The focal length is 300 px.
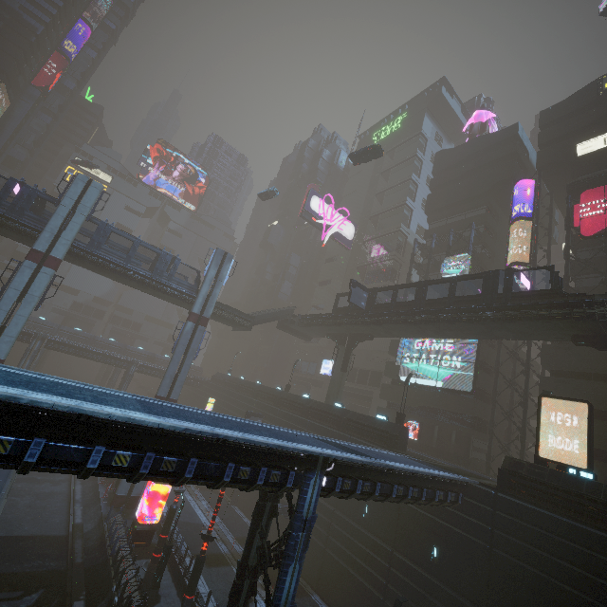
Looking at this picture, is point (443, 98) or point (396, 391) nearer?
point (396, 391)

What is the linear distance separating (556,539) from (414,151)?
6418cm

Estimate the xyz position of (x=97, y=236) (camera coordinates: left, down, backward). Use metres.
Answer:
(19.82, -6.42, -29.16)

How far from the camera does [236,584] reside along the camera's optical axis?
12695mm

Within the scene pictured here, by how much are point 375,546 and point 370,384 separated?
26.4 meters

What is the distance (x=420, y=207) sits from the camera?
6066 cm

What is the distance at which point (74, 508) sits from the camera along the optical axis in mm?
26375

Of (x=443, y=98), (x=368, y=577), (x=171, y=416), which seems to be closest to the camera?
(x=171, y=416)

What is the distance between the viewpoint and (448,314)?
25.7 metres

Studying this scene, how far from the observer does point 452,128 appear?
6875cm

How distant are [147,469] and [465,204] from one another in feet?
155

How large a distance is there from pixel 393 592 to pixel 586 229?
109 ft

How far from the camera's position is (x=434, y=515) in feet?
65.2

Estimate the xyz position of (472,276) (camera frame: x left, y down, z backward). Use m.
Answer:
(-14.08, -2.25, -25.23)

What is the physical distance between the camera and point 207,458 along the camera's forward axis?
34.2 ft

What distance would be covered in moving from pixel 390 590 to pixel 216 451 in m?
19.4

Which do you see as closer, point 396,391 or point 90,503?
point 90,503

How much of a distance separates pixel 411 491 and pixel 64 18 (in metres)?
117

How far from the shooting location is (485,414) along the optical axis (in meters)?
31.3

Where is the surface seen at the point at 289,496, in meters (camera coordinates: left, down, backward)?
(0.56, 7.90, -12.43)

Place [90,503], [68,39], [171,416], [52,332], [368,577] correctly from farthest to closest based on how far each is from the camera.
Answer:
[68,39]
[52,332]
[90,503]
[368,577]
[171,416]

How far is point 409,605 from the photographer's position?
1895 cm

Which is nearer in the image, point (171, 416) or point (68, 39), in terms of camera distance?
point (171, 416)
